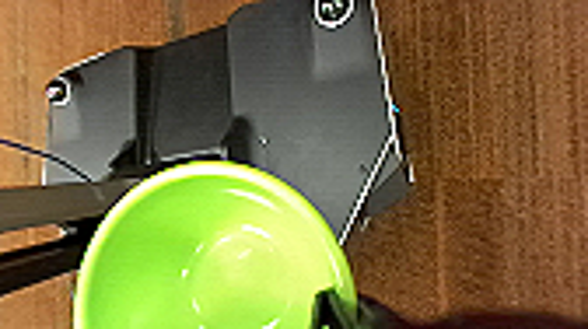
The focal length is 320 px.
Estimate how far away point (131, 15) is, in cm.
91.2
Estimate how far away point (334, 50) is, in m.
0.44
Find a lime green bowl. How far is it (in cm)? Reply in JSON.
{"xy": [215, 253], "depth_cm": 17.0}
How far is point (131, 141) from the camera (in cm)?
54.9
